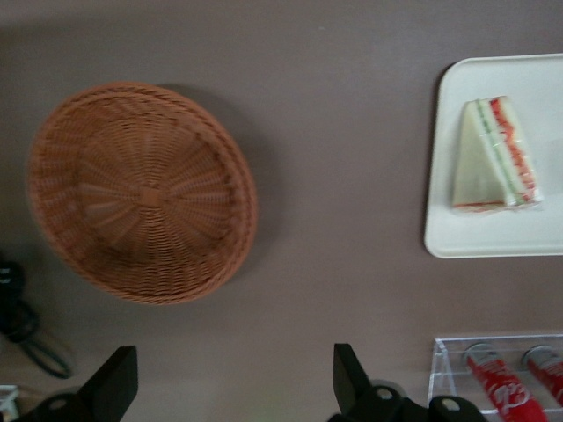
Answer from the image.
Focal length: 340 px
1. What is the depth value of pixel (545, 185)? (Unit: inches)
18.1
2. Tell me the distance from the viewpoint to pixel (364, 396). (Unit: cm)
10.7
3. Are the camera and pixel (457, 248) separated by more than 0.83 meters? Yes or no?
no
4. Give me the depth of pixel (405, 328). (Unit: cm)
54.6
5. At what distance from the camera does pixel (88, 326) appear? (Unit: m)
0.565
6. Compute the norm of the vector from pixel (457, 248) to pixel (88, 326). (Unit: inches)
23.6
